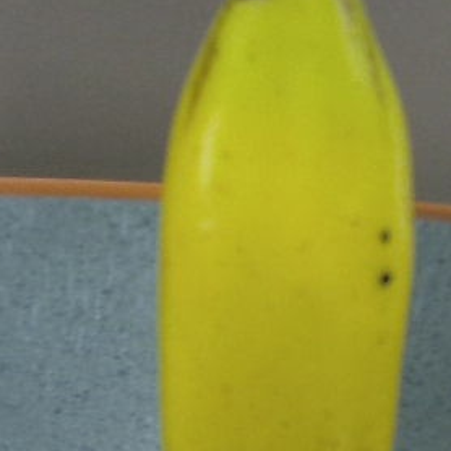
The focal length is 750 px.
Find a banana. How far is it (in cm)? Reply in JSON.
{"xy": [289, 195], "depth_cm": 10.7}
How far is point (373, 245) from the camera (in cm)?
11.0
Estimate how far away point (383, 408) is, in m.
0.12
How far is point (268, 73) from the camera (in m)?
0.10
